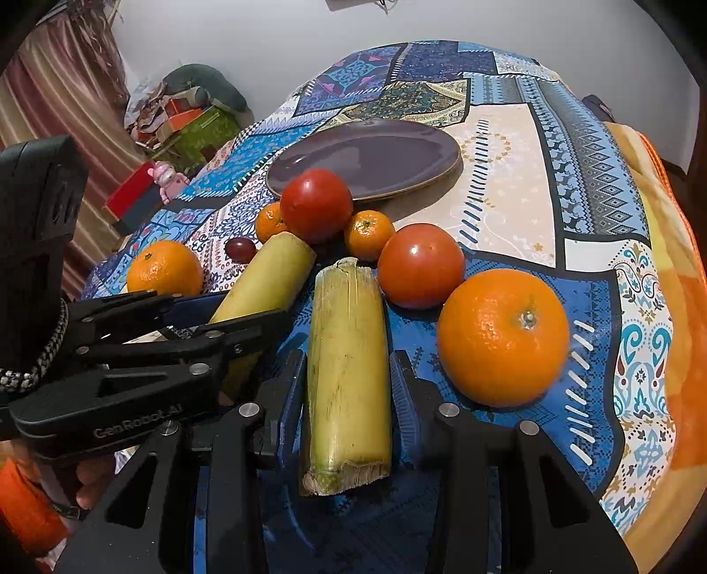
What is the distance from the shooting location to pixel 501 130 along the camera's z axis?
22.0cm

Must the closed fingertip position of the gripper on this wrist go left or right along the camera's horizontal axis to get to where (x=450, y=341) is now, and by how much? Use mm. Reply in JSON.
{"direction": "right", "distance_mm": 42}

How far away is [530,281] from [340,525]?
0.139 metres

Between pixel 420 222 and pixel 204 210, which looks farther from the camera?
pixel 204 210

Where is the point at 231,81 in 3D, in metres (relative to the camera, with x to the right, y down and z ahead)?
(-0.695, -1.286, 1.182)

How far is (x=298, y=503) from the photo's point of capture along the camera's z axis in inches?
4.02

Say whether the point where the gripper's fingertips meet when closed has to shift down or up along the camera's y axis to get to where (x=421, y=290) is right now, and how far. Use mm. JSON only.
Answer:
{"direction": "up", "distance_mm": 38}

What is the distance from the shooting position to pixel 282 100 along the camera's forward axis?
129.3 cm

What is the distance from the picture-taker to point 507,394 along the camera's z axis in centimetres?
8.9

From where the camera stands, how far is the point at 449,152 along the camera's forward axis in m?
0.221

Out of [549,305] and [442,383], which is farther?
[442,383]

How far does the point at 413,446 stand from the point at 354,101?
0.541 m

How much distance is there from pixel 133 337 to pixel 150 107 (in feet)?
6.662

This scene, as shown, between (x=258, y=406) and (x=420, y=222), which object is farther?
(x=420, y=222)

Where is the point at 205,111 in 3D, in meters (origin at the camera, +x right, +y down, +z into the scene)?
(-0.820, -1.060, 1.181)

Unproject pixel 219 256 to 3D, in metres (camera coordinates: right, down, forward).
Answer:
(-0.111, -0.032, 0.222)

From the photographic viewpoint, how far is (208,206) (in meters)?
0.308

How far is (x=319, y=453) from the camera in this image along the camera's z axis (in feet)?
0.267

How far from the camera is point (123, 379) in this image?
63 mm

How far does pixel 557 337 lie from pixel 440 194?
15.4 centimetres

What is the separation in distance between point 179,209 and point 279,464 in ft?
1.365

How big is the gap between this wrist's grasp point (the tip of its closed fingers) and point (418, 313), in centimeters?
5.1

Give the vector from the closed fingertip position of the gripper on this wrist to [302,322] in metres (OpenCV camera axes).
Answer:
(-0.027, -0.019, 0.029)

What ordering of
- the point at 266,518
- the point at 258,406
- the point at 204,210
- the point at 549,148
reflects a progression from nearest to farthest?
the point at 258,406 < the point at 266,518 < the point at 549,148 < the point at 204,210

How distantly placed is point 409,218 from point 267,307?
0.399 feet

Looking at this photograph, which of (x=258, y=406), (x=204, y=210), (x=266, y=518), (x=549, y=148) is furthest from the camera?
(x=204, y=210)

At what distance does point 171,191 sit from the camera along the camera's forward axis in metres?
0.842
